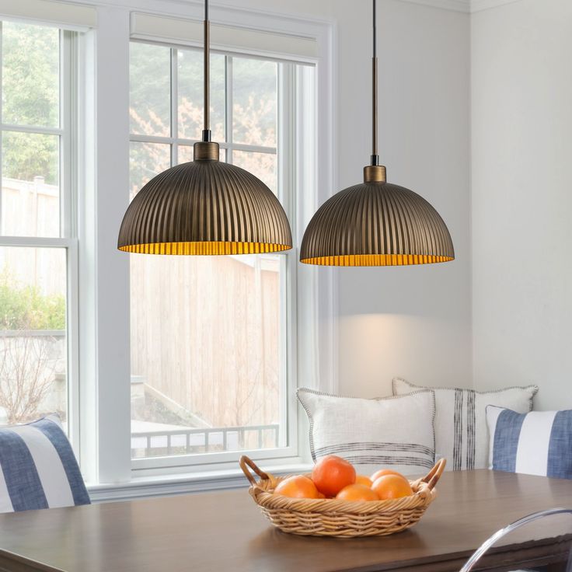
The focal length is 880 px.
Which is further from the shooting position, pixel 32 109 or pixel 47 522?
pixel 32 109

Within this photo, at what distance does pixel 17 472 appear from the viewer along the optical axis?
257cm

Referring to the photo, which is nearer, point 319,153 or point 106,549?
point 106,549

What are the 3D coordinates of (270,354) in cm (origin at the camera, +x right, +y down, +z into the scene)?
(-7, 30, 388)

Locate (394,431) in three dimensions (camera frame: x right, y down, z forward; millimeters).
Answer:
(447, 601, 3613)

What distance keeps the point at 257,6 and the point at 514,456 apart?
2143 mm

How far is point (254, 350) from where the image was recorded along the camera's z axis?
3.85 meters

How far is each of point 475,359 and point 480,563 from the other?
319 cm

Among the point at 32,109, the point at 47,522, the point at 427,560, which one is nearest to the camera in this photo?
the point at 427,560

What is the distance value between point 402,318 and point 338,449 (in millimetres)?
792

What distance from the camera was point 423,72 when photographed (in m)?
4.14

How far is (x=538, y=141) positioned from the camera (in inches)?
155

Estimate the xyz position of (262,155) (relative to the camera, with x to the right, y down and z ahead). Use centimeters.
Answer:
(-11, -58, 391)

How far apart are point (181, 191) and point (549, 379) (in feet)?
8.04

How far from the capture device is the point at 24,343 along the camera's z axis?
3.40m

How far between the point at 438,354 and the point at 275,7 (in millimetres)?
1747

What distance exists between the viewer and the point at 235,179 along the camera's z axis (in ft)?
6.56

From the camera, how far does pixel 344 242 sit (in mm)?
2250

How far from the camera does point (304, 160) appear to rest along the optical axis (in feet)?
12.8

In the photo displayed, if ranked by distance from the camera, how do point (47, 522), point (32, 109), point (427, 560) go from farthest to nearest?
1. point (32, 109)
2. point (47, 522)
3. point (427, 560)

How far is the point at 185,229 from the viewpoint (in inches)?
74.9

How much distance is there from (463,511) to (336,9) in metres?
2.47

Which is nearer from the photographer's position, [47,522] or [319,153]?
[47,522]
